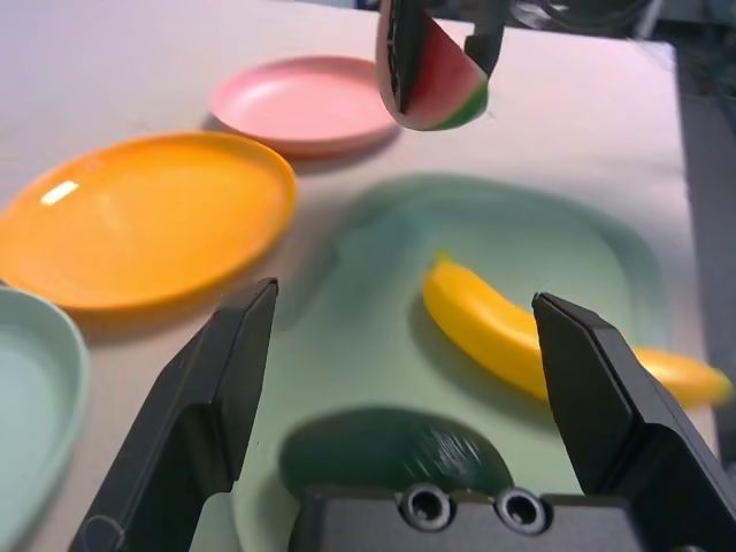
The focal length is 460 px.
**Question:** How much distance separates the camera from point 137,462? [m] Use a full sentence.
**Answer:** Measured from the camera, point 137,462 is 0.069 meters away.

**Question:** Tell me the distance from the viewpoint to point 64,140. [m] Use a full sentence.
**Answer:** The estimated depth of point 64,140 from the camera is 0.417 meters.

**Question:** Estimate depth: point 346,472. [m] Use a full sentence.
**Answer:** Measured from the camera, point 346,472 is 0.149 meters away.

**Question:** So how far away from us is point 626,220 in this picture? [m] Use a full sentence.
**Answer:** Point 626,220 lies at roughly 0.328 meters from the camera.

**Question:** Check whether point 297,119 lies at a greater depth than point 179,35.
**Answer:** no

